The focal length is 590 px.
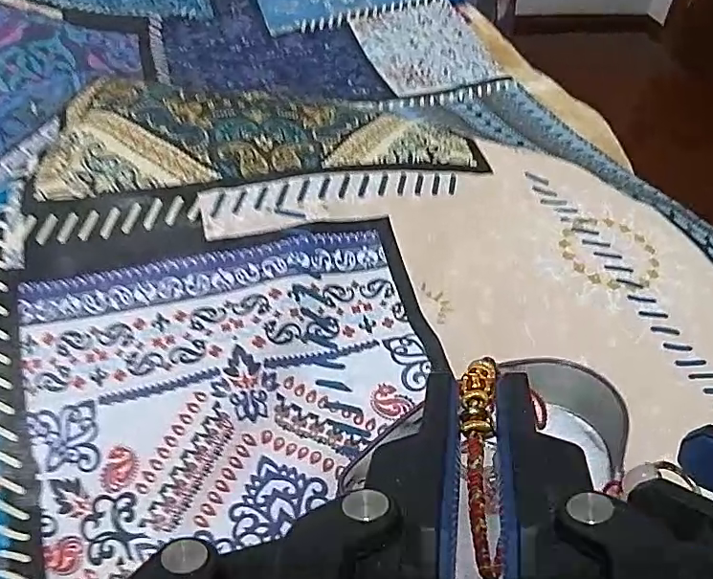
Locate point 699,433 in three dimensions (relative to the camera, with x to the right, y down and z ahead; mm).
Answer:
(88, 40, 134)

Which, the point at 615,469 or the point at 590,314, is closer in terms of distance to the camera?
the point at 615,469

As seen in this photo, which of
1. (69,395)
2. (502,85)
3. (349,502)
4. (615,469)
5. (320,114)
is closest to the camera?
(349,502)

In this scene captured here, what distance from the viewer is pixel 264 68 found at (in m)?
0.536

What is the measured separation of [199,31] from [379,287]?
0.451 m

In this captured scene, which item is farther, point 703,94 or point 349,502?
point 703,94

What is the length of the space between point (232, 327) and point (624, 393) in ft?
0.528

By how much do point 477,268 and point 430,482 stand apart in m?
0.190

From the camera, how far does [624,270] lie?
0.267m

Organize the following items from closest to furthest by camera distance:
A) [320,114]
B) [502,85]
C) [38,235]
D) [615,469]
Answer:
[615,469]
[38,235]
[320,114]
[502,85]

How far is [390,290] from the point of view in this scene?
0.849 feet

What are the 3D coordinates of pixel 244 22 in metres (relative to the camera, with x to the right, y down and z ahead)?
(-0.131, -0.280, 0.581)

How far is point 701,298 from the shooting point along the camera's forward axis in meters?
0.256

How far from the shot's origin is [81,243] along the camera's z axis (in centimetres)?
23.7

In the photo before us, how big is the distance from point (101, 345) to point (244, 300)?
6.2 centimetres

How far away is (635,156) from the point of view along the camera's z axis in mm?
1399

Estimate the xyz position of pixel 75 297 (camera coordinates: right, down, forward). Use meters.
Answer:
(-0.117, 0.005, 0.224)

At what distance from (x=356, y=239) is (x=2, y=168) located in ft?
0.778

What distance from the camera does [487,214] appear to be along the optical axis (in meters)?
0.293

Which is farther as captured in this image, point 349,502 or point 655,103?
point 655,103

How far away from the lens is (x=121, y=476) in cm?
19.1

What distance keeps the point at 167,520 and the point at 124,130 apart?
18.4 cm

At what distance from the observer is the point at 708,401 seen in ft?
0.699
